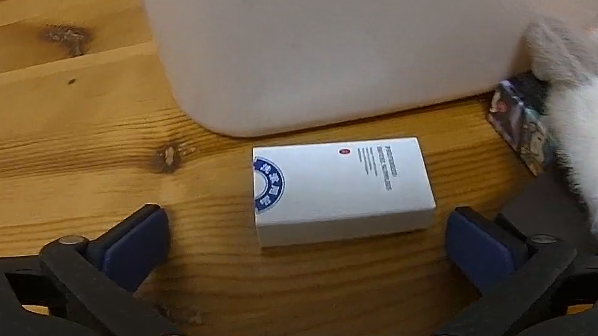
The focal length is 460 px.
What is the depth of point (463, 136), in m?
0.19
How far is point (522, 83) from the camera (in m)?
0.17
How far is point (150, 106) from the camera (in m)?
0.20
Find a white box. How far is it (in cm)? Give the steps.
Position in the image: (343, 190)
Endpoints: (254, 197), (429, 186)
Size in the image = √((429 - 254)² + (197 - 186)²) = 175 px
Actual size ≈ 5.9 cm
Distance from the camera = focal length × actual size / size in the image = 460 × 5.9 / 175 = 15.5 cm
